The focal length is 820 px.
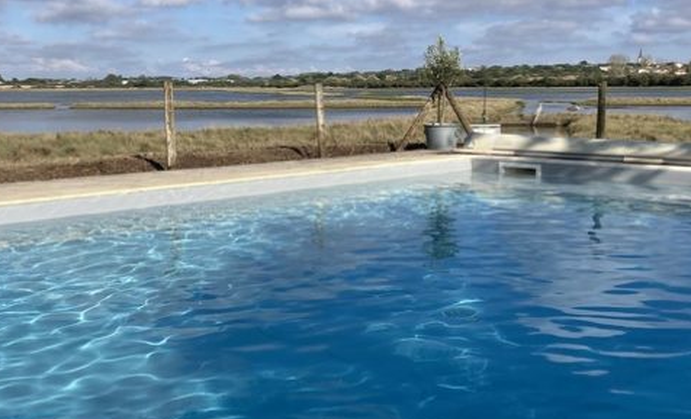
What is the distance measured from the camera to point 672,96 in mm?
65283

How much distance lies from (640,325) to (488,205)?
6077 mm

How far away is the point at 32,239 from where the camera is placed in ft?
33.0

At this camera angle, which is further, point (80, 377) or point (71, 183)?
point (71, 183)

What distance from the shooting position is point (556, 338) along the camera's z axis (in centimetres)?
657

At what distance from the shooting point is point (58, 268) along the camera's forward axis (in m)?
8.68

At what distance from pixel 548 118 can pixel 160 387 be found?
990 inches

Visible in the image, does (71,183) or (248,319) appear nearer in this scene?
(248,319)

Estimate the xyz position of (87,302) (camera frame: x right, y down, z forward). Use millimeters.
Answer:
(-2391, 863, 7513)

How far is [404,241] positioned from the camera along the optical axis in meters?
10.2

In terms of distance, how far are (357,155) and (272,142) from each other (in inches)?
209

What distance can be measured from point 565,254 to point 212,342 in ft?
15.3

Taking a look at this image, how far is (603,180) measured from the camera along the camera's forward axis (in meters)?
15.4

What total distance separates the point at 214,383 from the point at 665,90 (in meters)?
80.9

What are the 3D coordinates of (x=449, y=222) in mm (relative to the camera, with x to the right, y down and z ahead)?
(1426, 179, 11498)

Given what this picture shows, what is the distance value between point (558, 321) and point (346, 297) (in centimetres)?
189

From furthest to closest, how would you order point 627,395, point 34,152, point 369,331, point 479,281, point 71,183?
point 34,152
point 71,183
point 479,281
point 369,331
point 627,395

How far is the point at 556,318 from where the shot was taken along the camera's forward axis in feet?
23.2

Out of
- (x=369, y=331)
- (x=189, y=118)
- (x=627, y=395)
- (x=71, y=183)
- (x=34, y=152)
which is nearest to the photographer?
(x=627, y=395)

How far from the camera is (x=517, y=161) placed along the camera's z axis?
1653 cm

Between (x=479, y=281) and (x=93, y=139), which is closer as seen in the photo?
(x=479, y=281)

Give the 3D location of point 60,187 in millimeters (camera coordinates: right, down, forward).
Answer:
(-4315, -329, 12206)

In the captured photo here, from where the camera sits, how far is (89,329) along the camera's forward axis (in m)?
6.74
